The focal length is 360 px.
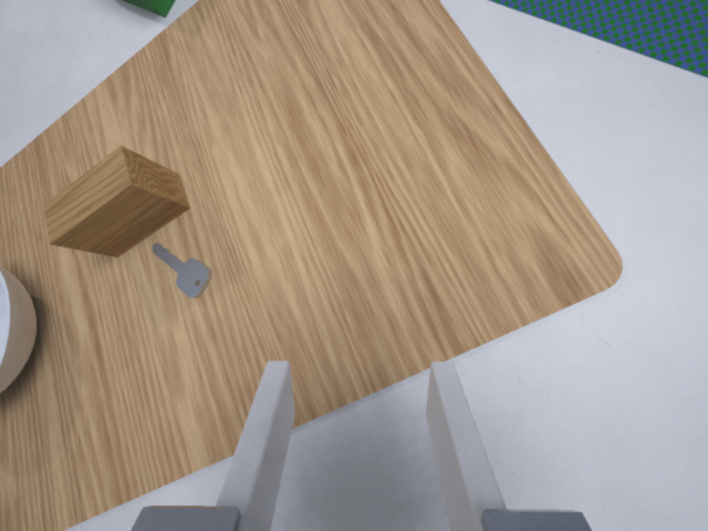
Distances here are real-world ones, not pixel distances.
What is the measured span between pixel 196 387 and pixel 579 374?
187mm

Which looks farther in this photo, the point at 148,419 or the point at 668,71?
the point at 148,419

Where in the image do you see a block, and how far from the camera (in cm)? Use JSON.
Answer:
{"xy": [115, 205], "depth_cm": 19.5}

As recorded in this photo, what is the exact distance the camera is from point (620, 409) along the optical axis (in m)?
0.136

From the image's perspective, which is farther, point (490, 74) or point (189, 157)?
point (189, 157)

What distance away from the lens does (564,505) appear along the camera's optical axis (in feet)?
0.449

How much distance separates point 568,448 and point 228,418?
15.7 centimetres

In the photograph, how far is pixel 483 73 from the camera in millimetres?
174

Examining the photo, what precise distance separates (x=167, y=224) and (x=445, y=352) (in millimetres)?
183

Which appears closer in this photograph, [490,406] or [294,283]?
[490,406]

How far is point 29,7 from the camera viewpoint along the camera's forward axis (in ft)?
1.098

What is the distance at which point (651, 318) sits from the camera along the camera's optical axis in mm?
137

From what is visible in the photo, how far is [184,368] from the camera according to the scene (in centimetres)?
20.6

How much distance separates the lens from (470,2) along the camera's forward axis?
184mm

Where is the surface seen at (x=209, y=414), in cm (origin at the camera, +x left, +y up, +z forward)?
(7.8, -8.0, 19.5)

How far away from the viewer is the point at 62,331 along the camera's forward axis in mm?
245

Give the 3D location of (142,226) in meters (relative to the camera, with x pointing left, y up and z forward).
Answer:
(0.128, 0.024, 0.220)

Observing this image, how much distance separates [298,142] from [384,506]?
7.32 inches

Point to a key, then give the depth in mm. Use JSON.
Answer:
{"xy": [186, 271], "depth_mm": 212}
